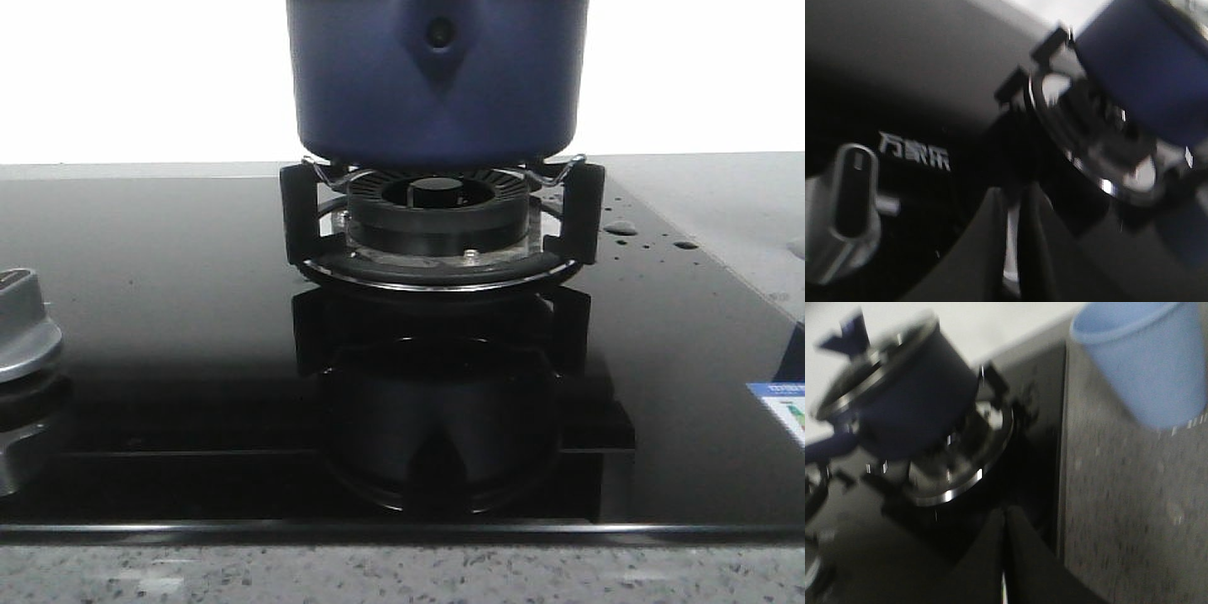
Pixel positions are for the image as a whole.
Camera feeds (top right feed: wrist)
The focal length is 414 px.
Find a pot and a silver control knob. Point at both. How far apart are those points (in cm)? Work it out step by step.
Pot: pixel (1150, 66), depth ≈ 33.7 cm
Silver control knob: pixel (829, 214), depth ≈ 14.1 cm
Gap across the image ≈ 18.4 cm
Depth gap = 33.7 - 14.1 = 19.6 cm
Total distance = sqrt(gap across the image^2 + depth gap^2) = sqrt(18.4^2 + 19.6^2) = 26.9 cm
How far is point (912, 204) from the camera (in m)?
0.216
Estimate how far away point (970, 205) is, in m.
0.243
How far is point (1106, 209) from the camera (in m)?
0.345
